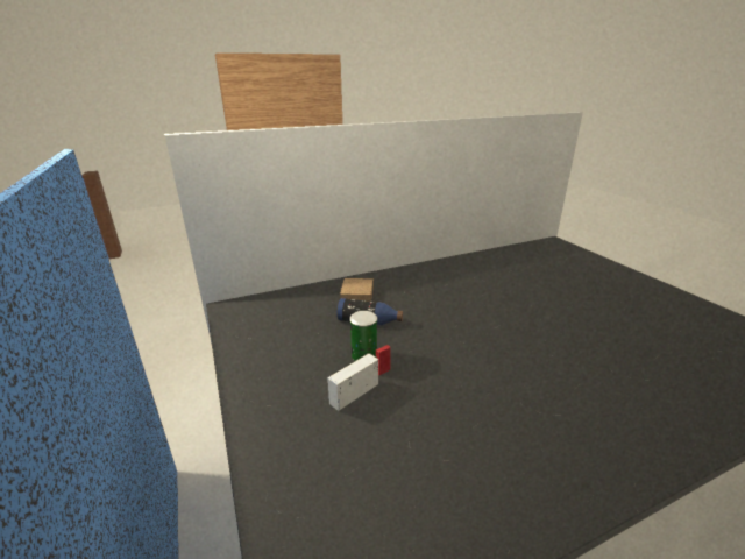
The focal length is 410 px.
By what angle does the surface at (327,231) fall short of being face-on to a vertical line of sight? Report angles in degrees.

About 90 degrees

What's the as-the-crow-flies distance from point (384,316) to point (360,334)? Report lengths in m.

About 0.181 metres

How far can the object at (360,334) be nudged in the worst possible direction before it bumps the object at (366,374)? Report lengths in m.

About 0.051 metres

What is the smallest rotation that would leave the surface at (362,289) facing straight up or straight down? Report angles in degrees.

About 2 degrees

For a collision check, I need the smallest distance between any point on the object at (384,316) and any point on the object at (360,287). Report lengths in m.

About 0.056 metres

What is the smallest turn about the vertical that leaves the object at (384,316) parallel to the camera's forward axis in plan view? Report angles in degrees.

About 77 degrees

